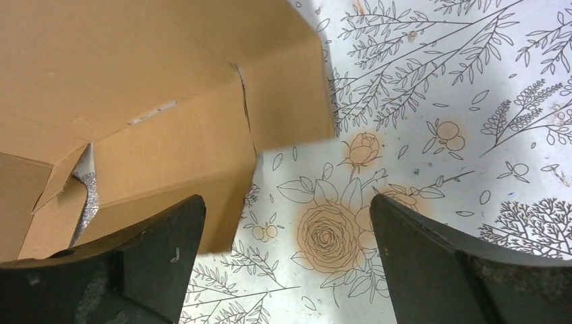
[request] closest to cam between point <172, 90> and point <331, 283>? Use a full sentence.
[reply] Between point <172, 90> and point <331, 283>, the one that comes first in depth is point <331, 283>.
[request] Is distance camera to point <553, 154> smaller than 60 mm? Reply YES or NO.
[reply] NO
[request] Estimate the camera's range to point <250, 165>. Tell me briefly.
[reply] Judging by eye, point <250, 165> is 199 mm from the camera.
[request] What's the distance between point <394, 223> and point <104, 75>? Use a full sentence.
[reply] Measured point to point, point <394, 223> and point <104, 75> are 198 mm apart.
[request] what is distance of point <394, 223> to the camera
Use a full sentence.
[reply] From where the picture was taken, point <394, 223> is about 117 mm away.
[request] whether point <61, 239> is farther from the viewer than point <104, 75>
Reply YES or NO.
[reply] YES
